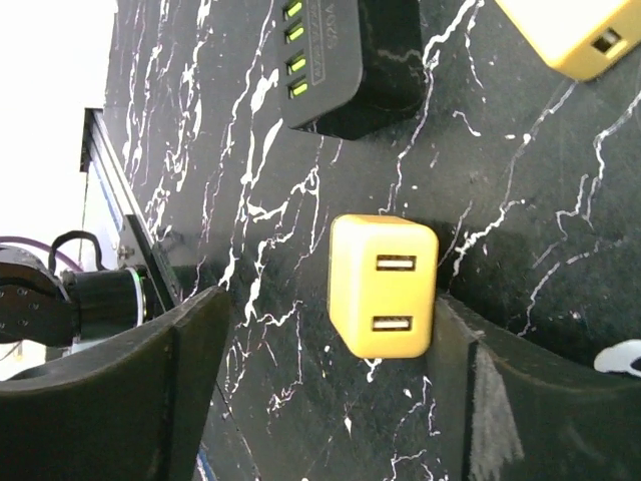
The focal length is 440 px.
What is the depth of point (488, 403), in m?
0.09
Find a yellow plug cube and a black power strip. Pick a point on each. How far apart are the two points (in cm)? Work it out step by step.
Yellow plug cube: pixel (382, 273), depth: about 12.9 cm
Black power strip: pixel (350, 42), depth: about 14.1 cm
Offset across the image: about 7.5 cm
Depth offset = 14.1 - 12.9 = 1.2 cm
Straight-line distance = sqrt(offset across the image^2 + depth offset^2) = sqrt(7.5^2 + 1.2^2) = 7.6 cm
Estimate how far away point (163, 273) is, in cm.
38.3
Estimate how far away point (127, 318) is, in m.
0.37
